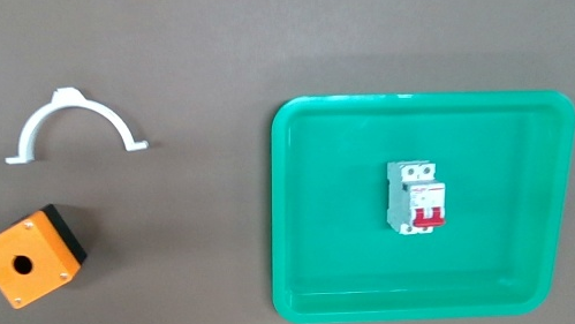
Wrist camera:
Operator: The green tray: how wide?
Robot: 33.3 cm
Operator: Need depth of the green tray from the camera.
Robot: 53.7 cm
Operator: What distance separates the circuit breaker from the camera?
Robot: 45.3 cm
